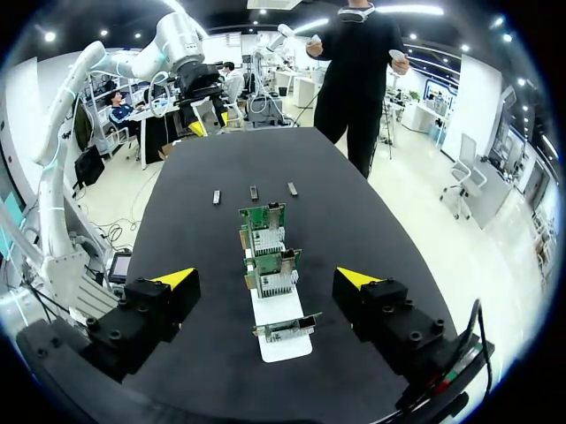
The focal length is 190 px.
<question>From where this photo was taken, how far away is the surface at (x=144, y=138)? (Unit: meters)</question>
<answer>Roughly 1.846 meters.</answer>
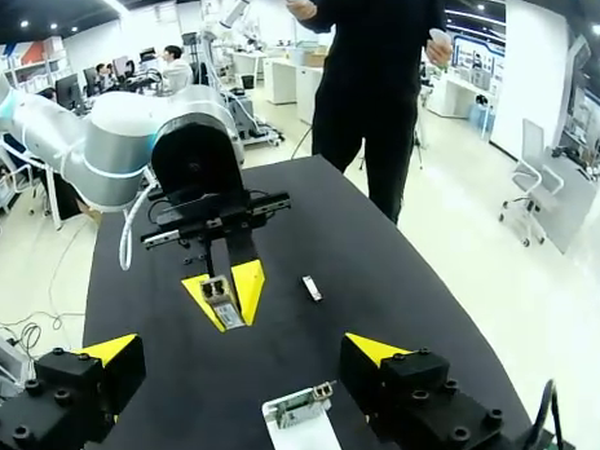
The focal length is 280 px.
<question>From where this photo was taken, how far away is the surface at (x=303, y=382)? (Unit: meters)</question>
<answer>Roughly 0.340 meters.</answer>
